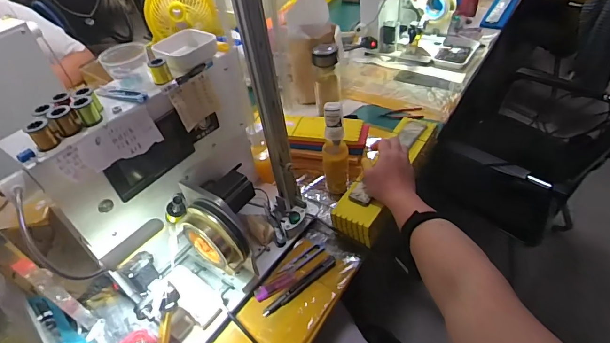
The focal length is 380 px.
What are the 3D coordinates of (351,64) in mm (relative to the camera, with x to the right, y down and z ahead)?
(162, -375, 1316)

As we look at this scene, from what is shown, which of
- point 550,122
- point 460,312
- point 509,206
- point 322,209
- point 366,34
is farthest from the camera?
point 550,122

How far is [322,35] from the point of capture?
3.473 ft

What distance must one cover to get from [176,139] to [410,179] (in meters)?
0.43

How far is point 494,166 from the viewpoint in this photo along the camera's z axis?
3.339 feet

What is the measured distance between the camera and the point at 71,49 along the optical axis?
4.548 feet

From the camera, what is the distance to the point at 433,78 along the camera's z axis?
1179mm

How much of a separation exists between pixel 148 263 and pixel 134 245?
18.0 cm

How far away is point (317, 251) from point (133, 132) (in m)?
0.39

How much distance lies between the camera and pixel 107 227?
0.60 metres

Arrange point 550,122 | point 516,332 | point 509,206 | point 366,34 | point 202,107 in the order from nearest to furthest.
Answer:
point 516,332 < point 202,107 < point 509,206 < point 366,34 < point 550,122

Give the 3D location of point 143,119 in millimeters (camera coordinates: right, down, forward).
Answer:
(-228, -74, 529)

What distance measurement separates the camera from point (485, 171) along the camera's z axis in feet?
3.44

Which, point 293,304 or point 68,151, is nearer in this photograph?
point 68,151

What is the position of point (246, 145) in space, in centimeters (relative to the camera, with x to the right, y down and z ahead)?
(-12.4, -5.4, 79.4)

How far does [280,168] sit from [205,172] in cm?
14.8

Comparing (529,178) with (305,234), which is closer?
(305,234)

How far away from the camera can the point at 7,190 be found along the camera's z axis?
1.421ft

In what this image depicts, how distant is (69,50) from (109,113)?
3.645 feet

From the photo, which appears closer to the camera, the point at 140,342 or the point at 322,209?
the point at 140,342

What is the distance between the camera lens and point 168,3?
133.1 cm

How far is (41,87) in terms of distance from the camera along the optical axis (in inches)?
36.41

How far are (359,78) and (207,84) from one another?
2.382ft
